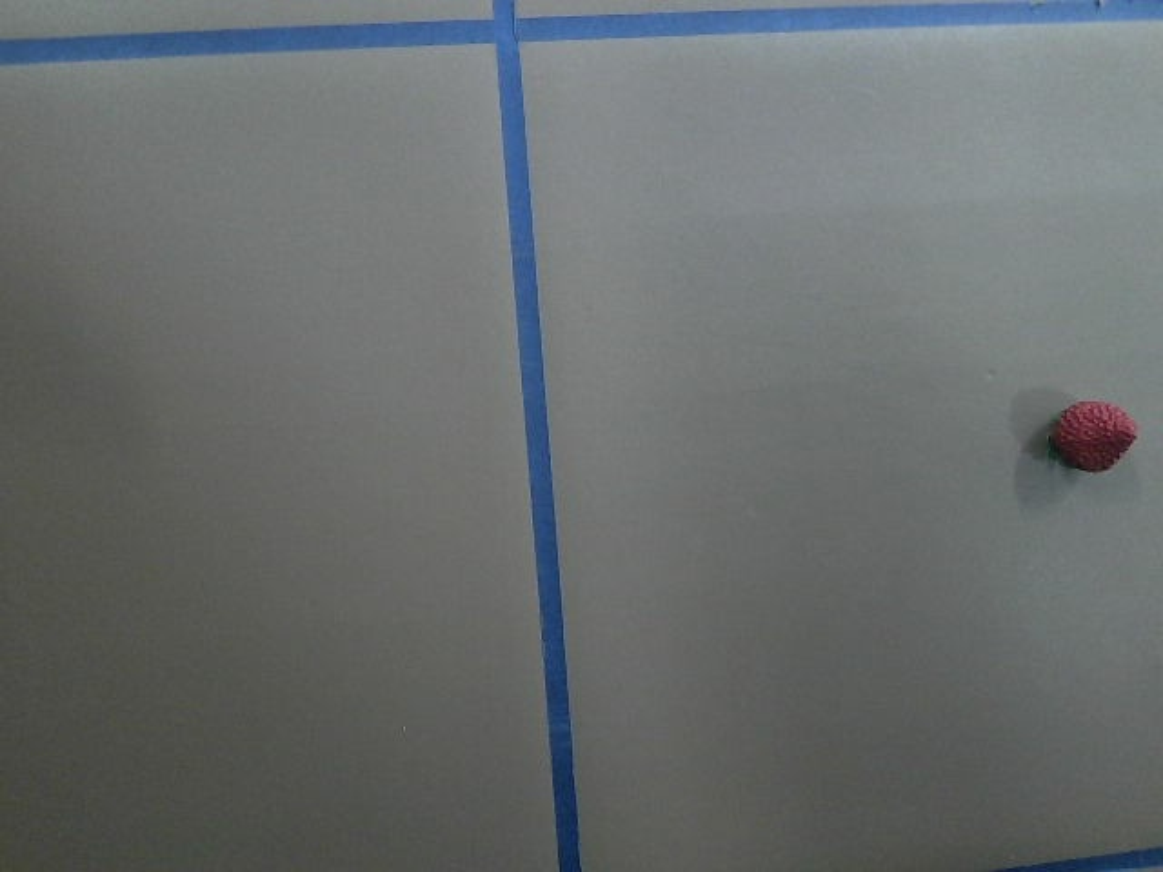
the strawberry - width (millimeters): 31
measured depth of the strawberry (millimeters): 359
